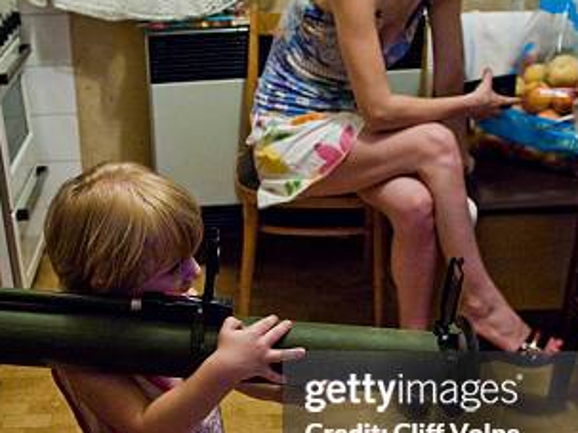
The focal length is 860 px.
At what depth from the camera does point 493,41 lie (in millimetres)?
2416

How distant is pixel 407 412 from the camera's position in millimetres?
2004

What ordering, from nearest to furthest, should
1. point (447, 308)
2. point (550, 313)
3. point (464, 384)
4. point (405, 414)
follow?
point (447, 308), point (464, 384), point (405, 414), point (550, 313)

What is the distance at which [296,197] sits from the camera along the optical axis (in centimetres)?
199

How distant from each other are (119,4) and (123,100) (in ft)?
1.26

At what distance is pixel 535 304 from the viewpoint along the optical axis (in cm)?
236

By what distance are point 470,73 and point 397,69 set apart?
21 cm

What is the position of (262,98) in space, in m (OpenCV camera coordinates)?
(-0.07, -0.28, 2.09)

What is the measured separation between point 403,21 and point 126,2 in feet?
2.76

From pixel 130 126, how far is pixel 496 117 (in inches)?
45.6

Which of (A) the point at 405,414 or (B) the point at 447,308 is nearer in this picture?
(B) the point at 447,308

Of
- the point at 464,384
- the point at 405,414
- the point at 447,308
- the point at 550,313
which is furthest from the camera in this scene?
the point at 550,313

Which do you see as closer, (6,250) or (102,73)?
(6,250)

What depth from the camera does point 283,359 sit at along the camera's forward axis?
881 mm

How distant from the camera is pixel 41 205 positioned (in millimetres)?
2659

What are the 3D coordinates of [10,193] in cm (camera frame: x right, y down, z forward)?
(-73, -6, 219)

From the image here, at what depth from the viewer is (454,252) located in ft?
6.38

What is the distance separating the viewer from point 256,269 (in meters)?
2.77

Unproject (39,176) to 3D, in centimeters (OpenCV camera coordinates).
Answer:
(-78, -13, 262)

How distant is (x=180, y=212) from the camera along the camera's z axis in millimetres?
927

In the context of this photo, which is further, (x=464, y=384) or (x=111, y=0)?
(x=111, y=0)

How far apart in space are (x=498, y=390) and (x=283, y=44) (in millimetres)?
939

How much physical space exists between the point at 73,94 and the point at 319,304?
1.04 metres
